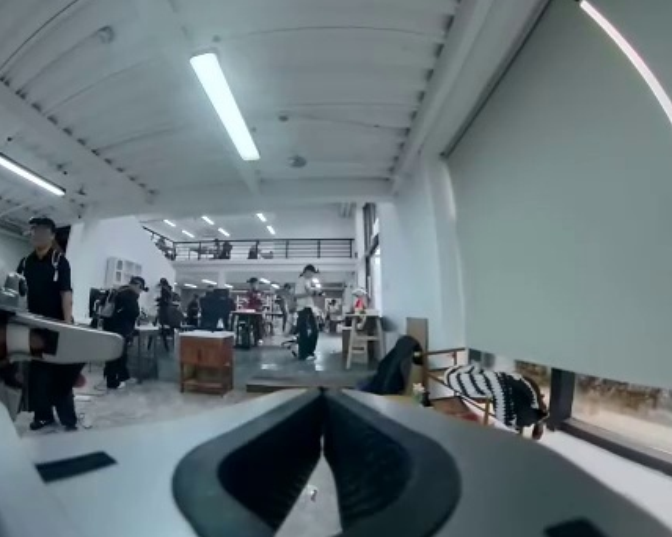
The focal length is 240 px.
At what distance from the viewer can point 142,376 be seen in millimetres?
2583

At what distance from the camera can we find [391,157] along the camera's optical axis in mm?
2718

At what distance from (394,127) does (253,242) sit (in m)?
3.555

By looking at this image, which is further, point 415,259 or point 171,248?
point 171,248

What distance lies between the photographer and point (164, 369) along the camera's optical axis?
9.600 ft

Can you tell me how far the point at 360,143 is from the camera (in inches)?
96.56

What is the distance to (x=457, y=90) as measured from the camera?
142.9cm

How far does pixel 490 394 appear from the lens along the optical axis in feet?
2.771

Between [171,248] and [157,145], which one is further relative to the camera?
[171,248]

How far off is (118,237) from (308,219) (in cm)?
419.9

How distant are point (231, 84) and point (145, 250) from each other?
5.041 metres

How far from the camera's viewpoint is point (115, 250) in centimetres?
395.6

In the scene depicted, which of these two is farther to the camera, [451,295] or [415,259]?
[415,259]

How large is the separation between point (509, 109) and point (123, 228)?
6462mm

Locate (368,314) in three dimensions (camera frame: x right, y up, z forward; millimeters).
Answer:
(424, -608, 3057)

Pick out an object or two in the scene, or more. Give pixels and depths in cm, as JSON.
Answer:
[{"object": "striped cushion", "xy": [493, 391], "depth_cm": 84.7}]

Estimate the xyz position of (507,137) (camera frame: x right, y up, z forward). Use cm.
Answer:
(109.8, 84.1, 121.9)

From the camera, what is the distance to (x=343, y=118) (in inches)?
81.69
